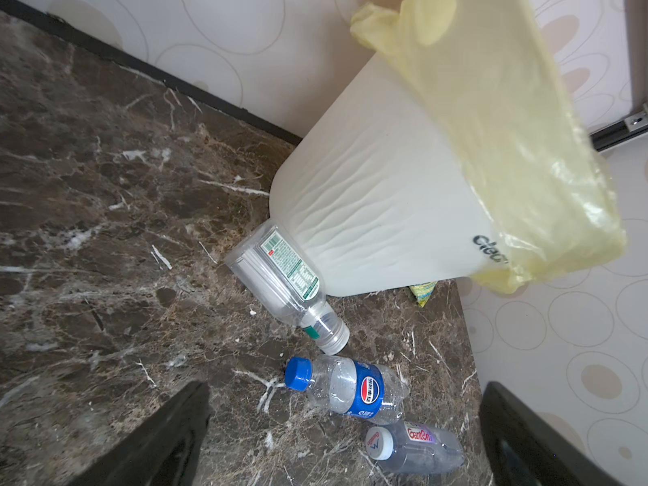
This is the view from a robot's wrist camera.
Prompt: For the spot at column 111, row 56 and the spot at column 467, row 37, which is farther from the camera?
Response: The spot at column 111, row 56 is more distant.

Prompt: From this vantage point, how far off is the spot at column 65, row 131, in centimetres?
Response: Close to 25.5 cm.

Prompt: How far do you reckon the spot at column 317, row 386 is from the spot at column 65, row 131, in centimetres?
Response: Roughly 32.6 cm in a straight line.

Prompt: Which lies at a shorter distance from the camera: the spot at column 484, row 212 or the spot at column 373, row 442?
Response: Pretty sure it's the spot at column 484, row 212.

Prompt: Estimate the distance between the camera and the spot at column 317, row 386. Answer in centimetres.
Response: Roughly 30.0 cm from the viewpoint.

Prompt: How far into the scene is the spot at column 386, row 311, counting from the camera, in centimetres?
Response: Close to 45.7 cm.

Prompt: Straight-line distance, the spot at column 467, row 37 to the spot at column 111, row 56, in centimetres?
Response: 34.4 cm or so.

